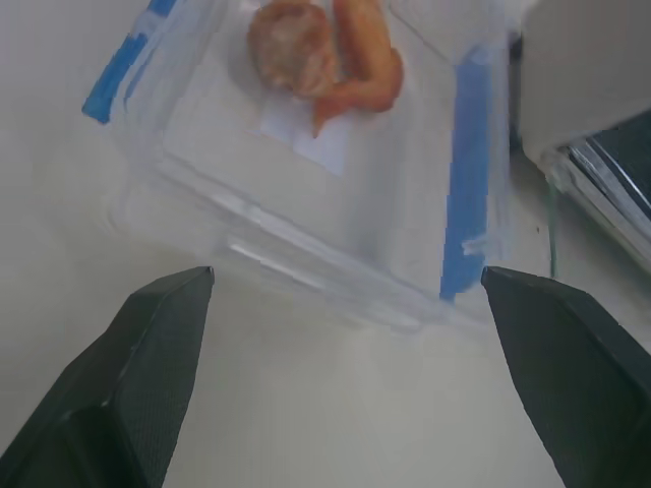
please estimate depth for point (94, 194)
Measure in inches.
4.7 inches.
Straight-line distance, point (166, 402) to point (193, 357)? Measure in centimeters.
1.8 centimeters.
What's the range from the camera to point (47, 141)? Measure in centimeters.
11.7 centimeters.
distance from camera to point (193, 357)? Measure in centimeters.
8.7 centimeters.
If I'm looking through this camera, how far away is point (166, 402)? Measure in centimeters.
7.0 centimeters.
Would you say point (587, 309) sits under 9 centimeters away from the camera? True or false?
True.
